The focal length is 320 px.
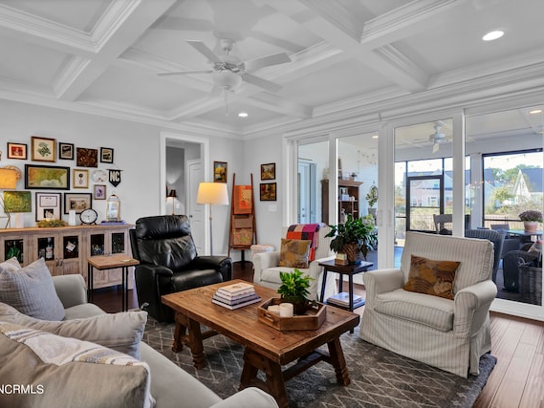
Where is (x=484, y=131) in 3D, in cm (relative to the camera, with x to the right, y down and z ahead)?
(241, -83, 375)

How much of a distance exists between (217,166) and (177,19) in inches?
141

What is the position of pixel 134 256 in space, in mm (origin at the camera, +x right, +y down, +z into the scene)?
(-1478, 563, 3438)

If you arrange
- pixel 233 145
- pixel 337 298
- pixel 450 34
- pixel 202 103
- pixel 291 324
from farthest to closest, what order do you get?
pixel 233 145 → pixel 202 103 → pixel 337 298 → pixel 450 34 → pixel 291 324

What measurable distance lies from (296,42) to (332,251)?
7.57 feet

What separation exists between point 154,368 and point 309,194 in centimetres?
442

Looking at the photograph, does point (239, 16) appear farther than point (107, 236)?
No

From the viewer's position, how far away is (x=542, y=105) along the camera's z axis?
10.8 feet

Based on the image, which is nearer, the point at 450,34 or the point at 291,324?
the point at 291,324

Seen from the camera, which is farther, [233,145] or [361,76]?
[233,145]

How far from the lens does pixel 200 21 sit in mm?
2488

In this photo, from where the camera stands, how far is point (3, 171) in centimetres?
342

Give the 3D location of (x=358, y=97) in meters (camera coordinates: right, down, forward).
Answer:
(1.14, -1.41, 4.33)

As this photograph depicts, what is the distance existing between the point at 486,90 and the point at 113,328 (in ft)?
13.2

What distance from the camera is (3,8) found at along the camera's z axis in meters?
2.26

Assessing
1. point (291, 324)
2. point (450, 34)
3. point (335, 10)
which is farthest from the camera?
point (450, 34)

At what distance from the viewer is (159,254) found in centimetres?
343

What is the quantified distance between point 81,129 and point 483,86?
16.1 feet

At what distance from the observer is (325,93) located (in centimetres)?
420

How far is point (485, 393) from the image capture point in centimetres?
208

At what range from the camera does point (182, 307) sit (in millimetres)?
2337

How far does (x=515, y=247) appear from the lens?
11.8ft

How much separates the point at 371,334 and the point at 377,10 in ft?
8.35
